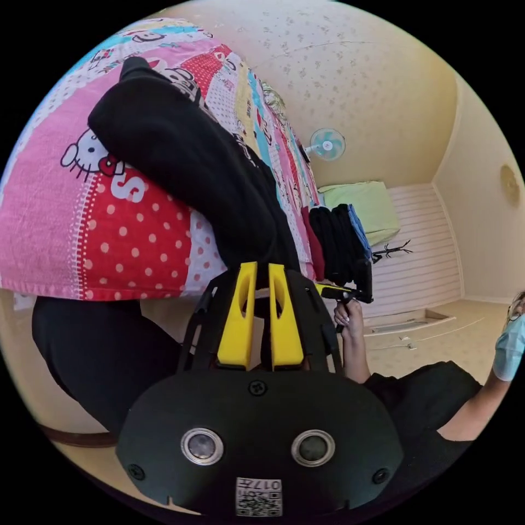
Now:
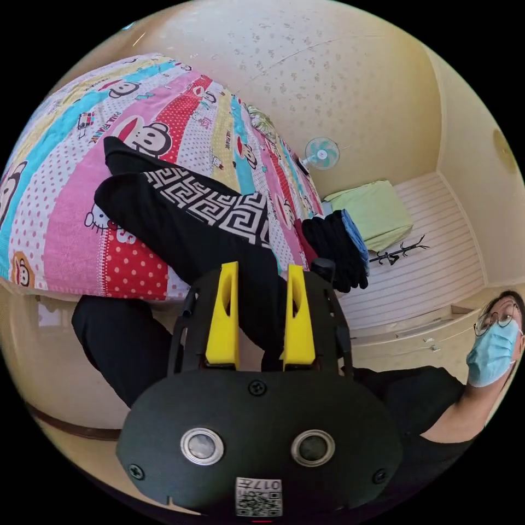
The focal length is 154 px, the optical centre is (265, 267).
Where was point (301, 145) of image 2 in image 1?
[307, 133]
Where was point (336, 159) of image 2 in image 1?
[340, 152]
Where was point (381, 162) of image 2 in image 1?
[381, 164]
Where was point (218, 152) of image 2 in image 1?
[241, 117]
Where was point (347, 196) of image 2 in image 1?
[340, 190]
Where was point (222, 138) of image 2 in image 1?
[243, 104]
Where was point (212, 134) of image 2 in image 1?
[235, 98]
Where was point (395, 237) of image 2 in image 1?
[381, 237]
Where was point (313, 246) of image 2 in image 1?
[319, 237]
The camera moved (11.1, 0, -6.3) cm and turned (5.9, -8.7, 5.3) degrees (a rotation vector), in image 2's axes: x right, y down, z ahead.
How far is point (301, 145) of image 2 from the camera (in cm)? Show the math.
In image 1: (307, 133)
Lens distortion: too large to triangulate
Depth ≈ 140.6 cm
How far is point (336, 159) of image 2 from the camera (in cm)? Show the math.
In image 1: (340, 152)
Lens distortion: too large to triangulate
Depth ≈ 130.4 cm
